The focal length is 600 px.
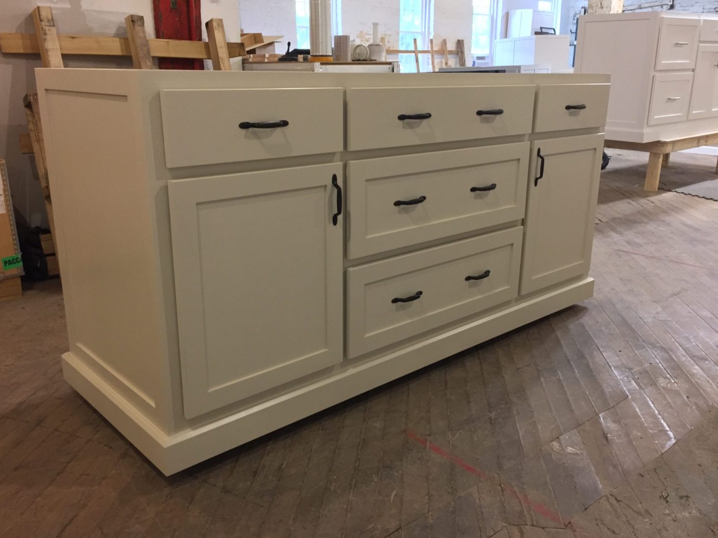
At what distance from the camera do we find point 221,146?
1.16 metres

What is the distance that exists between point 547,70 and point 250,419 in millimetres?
6705

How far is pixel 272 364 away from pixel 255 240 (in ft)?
0.99

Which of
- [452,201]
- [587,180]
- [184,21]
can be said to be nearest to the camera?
[452,201]

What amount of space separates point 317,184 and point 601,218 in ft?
9.11

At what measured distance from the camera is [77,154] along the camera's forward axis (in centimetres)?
134

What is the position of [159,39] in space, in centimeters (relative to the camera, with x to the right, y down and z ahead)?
(-95, -109, 285)

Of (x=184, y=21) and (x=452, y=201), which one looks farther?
(x=184, y=21)

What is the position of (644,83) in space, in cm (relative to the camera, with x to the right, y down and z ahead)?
(193, -125, 404)

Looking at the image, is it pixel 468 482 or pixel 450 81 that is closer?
pixel 468 482

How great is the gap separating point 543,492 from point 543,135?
111cm

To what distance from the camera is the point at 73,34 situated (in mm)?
2673

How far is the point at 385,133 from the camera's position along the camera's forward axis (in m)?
1.44

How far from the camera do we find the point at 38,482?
1293 mm

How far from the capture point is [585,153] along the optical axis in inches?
81.9

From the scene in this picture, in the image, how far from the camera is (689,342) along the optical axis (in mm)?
2001

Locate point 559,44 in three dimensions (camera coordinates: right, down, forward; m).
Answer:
(2.82, -3.15, 8.39)

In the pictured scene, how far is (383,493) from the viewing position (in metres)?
1.26

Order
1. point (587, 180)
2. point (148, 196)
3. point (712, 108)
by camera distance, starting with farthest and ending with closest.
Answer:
point (712, 108), point (587, 180), point (148, 196)

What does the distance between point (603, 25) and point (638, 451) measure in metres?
3.65

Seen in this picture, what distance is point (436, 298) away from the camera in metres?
1.72

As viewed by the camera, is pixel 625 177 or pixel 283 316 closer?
pixel 283 316

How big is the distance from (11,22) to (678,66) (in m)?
4.08
